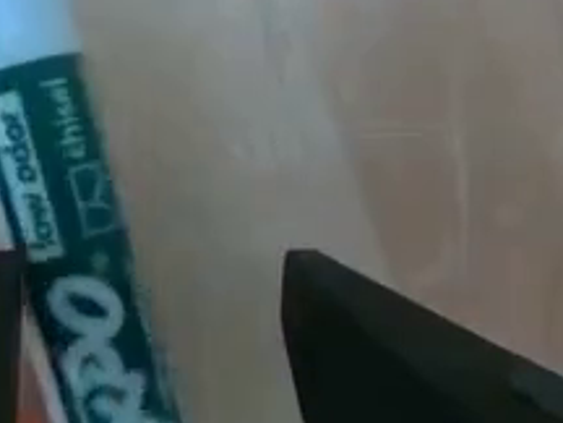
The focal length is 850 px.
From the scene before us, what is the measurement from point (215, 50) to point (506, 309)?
0.055 m

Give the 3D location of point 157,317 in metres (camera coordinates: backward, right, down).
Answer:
(-0.125, -0.018, 0.015)

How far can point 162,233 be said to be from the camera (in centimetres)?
12.4

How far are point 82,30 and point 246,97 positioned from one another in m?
0.026

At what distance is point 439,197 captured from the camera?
0.421 feet

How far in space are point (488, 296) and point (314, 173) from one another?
0.098 ft

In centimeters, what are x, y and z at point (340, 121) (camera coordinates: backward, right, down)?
(-12.5, 0.8, -1.3)

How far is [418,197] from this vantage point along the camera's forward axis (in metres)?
0.128

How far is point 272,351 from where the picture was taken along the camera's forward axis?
0.128 meters

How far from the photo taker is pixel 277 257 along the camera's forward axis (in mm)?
126

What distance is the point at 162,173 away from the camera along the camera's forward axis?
0.122 metres

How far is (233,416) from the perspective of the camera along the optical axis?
12.9 centimetres

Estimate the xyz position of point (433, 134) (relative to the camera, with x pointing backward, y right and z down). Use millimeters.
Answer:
(-127, 20, -11)

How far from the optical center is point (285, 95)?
0.123m

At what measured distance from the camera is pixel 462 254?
0.130 m

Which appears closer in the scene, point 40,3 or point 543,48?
point 40,3

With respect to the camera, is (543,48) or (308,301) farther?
(543,48)

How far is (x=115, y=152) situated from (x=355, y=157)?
34 millimetres

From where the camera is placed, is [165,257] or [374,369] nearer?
[374,369]

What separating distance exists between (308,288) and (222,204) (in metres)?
0.028
